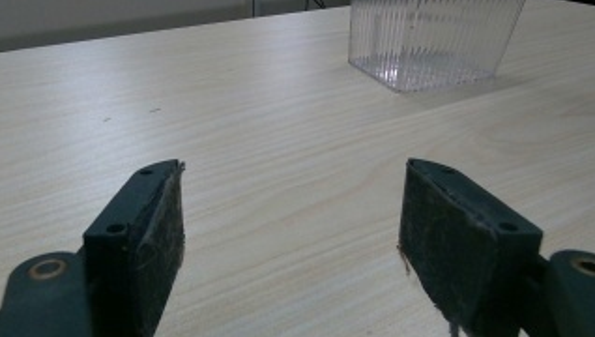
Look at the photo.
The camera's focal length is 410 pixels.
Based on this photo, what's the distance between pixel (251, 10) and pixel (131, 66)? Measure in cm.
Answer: approximately 138.2 cm
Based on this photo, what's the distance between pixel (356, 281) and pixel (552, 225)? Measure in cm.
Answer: approximately 10.3 cm
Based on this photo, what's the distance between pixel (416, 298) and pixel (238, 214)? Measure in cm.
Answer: approximately 8.6 cm
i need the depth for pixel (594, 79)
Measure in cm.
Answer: approximately 35.2 cm
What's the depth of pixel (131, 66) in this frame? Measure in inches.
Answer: approximately 13.9 in
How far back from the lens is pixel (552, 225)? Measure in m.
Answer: approximately 0.201 m
